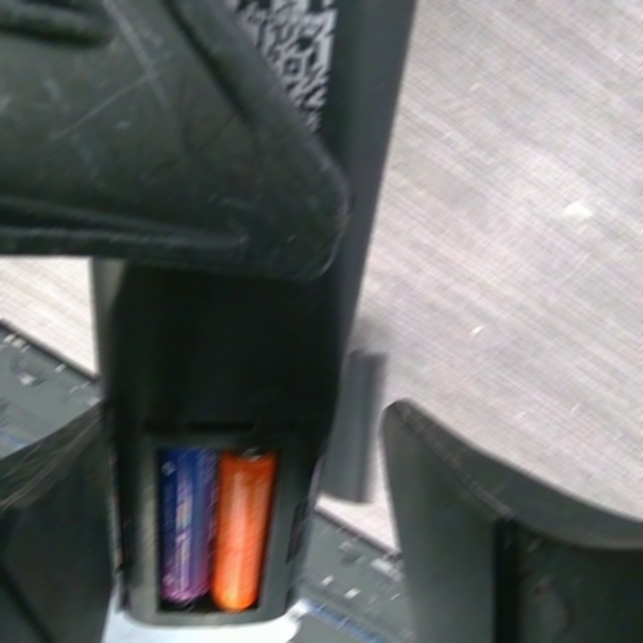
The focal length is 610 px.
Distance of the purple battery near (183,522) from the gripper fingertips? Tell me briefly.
Measured at the fingertips, my distance to the purple battery near (183,522) is 4.8 centimeters.

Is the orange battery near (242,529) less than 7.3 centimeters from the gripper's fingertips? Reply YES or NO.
YES.

